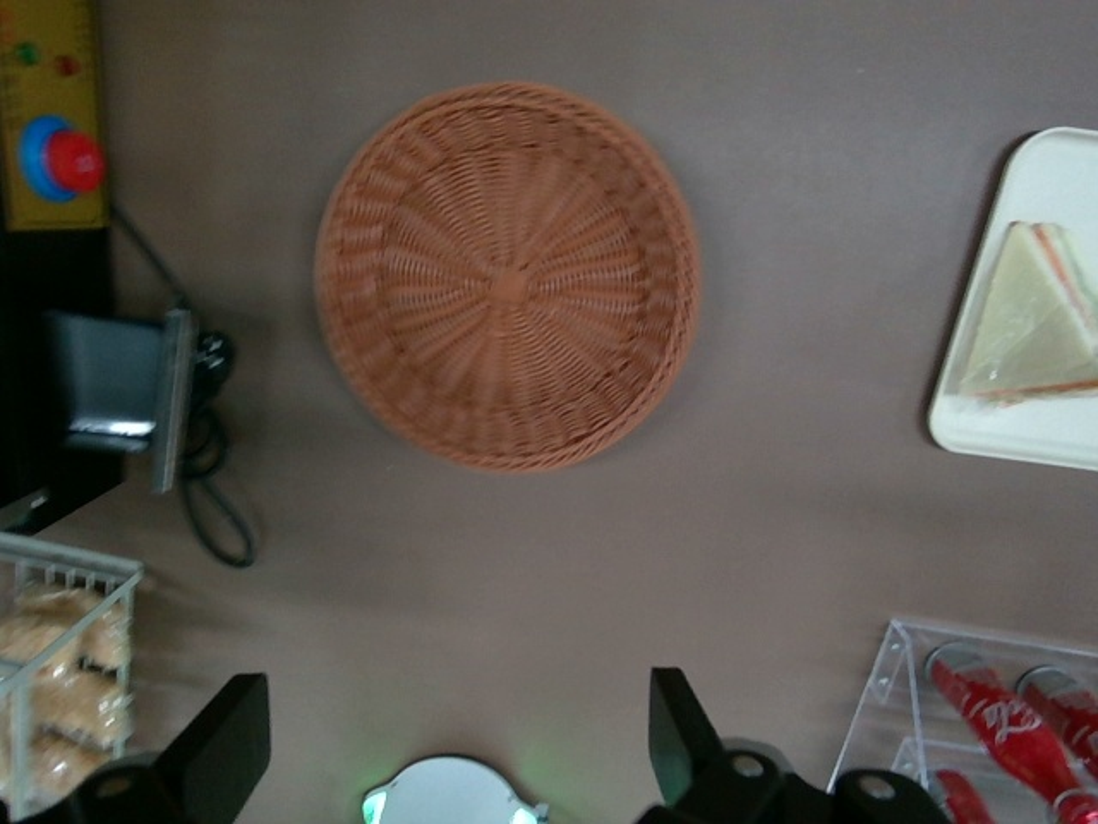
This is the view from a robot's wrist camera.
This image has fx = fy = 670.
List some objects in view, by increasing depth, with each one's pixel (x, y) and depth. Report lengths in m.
1. yellow emergency stop box: [52, 134], 0.475 m
2. white tray: [1052, 175], 0.521 m
3. brown wicker basket: [506, 275], 0.544 m
4. wrapped triangle sandwich: [1037, 332], 0.554 m
5. red soda bottle: [1006, 725], 0.570 m
6. packaged bread: [90, 708], 0.619 m
7. packaged bread: [105, 644], 0.619 m
8. packaged bread: [59, 764], 0.623 m
9. white wire basket: [107, 584], 0.640 m
10. clear plastic bin: [901, 723], 0.676 m

